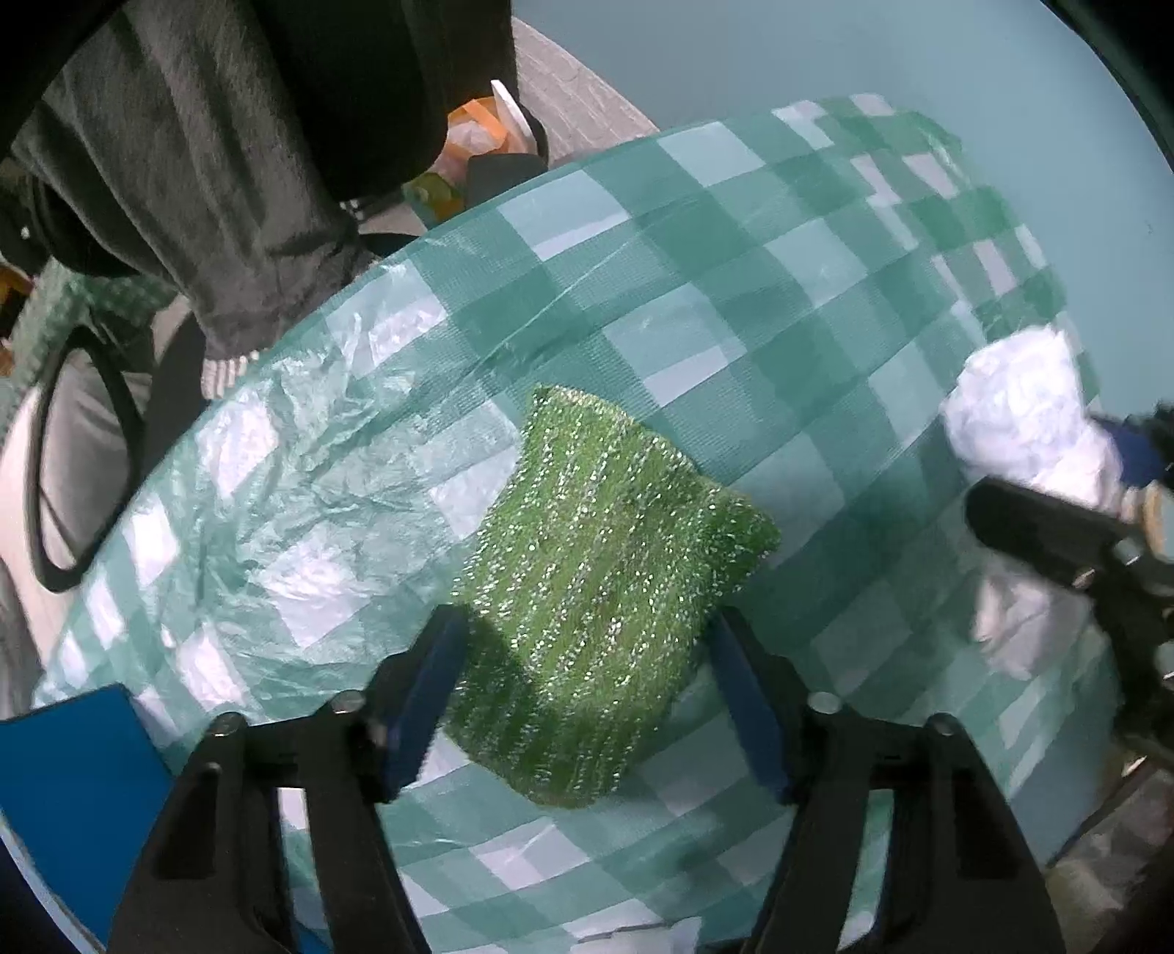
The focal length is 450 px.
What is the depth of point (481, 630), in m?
0.11
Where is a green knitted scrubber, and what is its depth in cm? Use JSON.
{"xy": [610, 588], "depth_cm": 11.1}
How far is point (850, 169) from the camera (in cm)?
13.9
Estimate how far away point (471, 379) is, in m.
0.13
